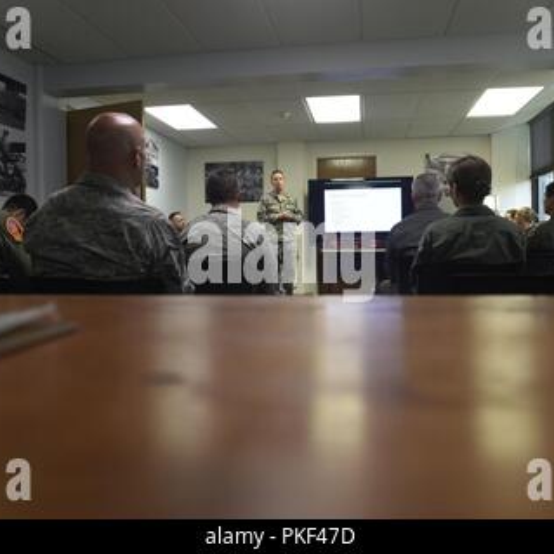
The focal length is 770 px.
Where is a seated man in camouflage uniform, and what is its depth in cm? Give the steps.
Position in the image: (106, 217)
Opposite edges: (106, 113), (108, 280)
Span in pixels = √((108 - 106)² + (280 - 113)²) = 167 px
Physical span ≈ 63.8 cm
Distance from the camera = focal length × physical span / span in pixels = 770 × 63.8 / 167 = 294.2 cm
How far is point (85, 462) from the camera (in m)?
1.62
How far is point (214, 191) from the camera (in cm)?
388.8
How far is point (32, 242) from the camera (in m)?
2.93
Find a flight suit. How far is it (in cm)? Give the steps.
Position in the image: (471, 240)
Opposite edges: (421, 242), (523, 237)
Span in pixels = √((523 - 421)² + (242 - 237)²) = 102 px
Physical span ≈ 45.8 cm
Distance from the camera = focal length × physical span / span in pixels = 770 × 45.8 / 102 = 345.7 cm
